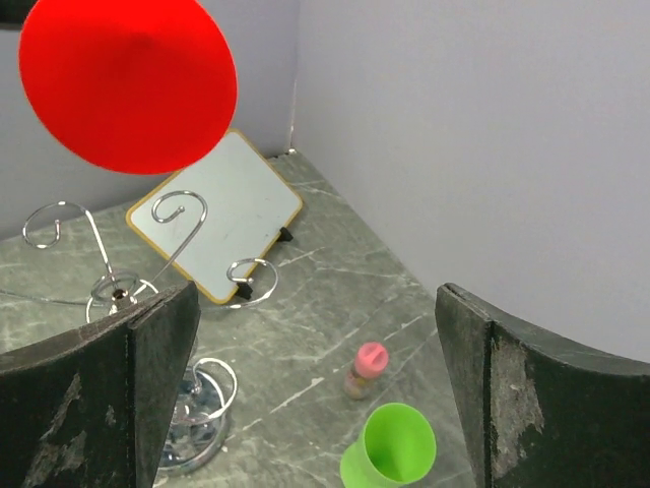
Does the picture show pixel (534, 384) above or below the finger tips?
Below
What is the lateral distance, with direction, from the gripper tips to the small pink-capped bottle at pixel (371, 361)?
Right by 5.4 centimeters
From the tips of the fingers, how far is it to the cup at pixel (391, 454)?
45.0 centimeters
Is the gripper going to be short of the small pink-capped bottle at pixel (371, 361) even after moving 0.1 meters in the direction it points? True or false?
True
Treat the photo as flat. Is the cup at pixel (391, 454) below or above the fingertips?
Below
